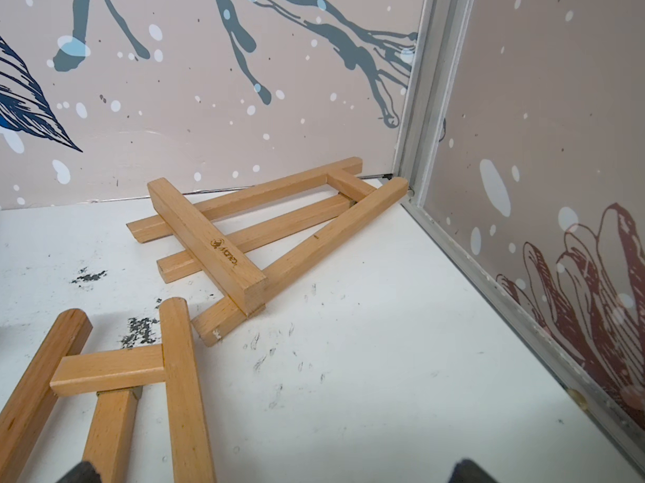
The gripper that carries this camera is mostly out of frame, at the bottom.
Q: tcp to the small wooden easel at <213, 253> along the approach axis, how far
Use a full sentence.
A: The approach depth from the fingertips to the small wooden easel at <213, 253> is about 17.8cm.
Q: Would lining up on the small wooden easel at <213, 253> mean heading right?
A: no
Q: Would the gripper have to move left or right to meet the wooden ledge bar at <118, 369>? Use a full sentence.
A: For alignment with the wooden ledge bar at <118, 369>, the direction of travel is left.
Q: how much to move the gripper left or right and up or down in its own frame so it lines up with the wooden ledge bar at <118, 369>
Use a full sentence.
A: Aligning the claw with the wooden ledge bar at <118, 369> in the gripper frame takes 9.3cm left and 5.0cm down.
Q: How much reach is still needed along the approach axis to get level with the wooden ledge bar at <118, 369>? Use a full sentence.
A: For the fingertips to be even with the wooden ledge bar at <118, 369>, the arm must advance 10.0cm.
